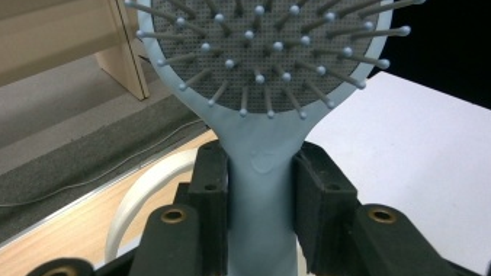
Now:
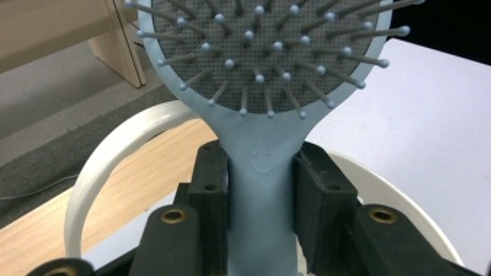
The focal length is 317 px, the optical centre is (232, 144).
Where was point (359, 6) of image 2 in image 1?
on the gripper
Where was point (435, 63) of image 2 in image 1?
[418, 96]
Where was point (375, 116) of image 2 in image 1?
[361, 146]
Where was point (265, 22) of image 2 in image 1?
moved
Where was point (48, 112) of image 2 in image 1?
[52, 121]
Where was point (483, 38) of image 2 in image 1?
[469, 68]
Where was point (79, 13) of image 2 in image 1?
[87, 28]
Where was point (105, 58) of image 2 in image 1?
[110, 70]
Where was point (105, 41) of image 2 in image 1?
[111, 54]
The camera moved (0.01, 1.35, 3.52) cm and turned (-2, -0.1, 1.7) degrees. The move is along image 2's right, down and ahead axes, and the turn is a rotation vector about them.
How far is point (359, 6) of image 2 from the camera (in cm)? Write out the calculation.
In image 1: it moves with the camera, so can't triangulate
Estimated depth ~ 7.6 cm
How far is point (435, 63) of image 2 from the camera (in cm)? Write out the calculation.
In image 1: (418, 96)
Lens distortion: small
With the camera's turn undone = (418, 96) rotated by (2, 0.1, -1.7) degrees = (418, 79)
Parallax in x = 418 - 435 = -17 px
Pixels from centre = 418 - 232 = 186 px
Depth = (focal length * move right - pixels from centre * move ahead) / parallax = (317 * 0.01 - 186 * 3.52) / (-17) = (3.17 - 654.72) / (-17) = -651.55 / (-17) = 38.3 cm
